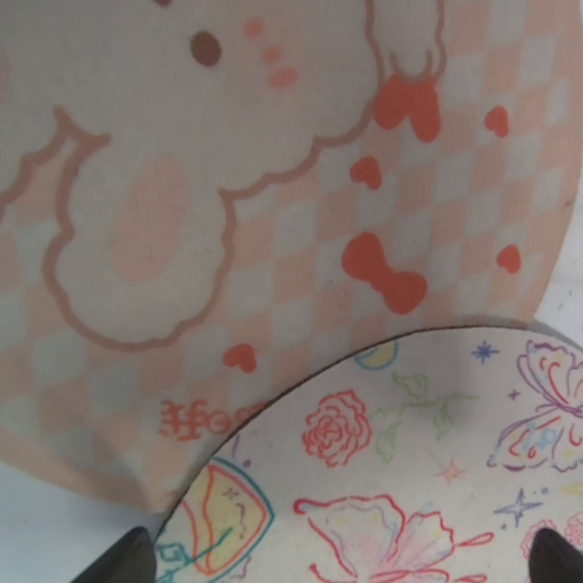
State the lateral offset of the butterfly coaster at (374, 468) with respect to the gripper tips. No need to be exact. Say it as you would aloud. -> Seven millimetres to the right
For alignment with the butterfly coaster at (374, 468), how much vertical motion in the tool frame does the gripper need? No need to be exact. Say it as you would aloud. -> Three millimetres up
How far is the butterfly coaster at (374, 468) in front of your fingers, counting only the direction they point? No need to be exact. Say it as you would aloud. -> Twenty-two millimetres
